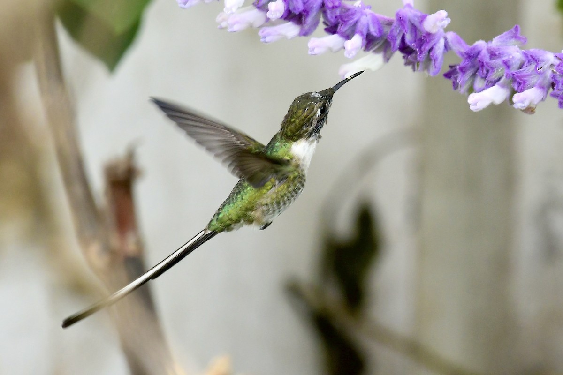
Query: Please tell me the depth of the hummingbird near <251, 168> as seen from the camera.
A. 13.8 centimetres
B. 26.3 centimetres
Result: B
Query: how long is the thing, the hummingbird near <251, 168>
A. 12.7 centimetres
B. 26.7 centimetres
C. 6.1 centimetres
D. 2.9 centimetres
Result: A
